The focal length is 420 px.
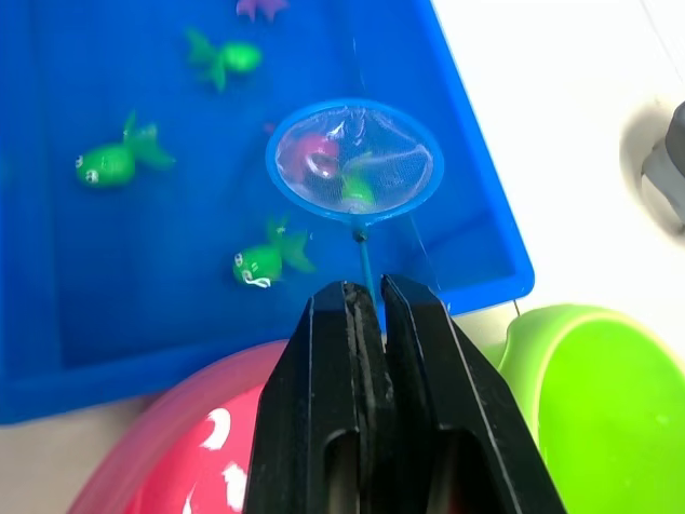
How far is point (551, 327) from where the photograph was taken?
165mm

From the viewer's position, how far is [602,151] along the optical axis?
0.372 m

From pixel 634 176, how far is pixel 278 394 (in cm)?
42.8

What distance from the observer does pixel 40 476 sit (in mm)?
152

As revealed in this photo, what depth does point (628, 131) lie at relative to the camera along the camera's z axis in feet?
1.312

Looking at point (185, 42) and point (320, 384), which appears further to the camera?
point (185, 42)

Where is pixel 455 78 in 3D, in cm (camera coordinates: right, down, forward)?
(5.6, -8.8, 20.7)

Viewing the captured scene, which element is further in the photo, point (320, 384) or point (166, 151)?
point (166, 151)

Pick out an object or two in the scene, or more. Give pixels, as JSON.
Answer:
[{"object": "net", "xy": [353, 160]}]

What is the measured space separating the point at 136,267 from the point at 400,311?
14.8 cm

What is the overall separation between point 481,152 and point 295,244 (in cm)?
10.0

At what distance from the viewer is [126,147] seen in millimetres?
196

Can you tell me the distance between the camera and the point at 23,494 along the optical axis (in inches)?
5.87

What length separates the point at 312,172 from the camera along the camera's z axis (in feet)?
0.593

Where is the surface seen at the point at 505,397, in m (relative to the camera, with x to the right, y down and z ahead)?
(0.024, 0.020, 0.061)

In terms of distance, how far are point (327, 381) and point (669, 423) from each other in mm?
213

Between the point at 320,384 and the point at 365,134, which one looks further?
the point at 365,134

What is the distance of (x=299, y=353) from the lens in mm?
67
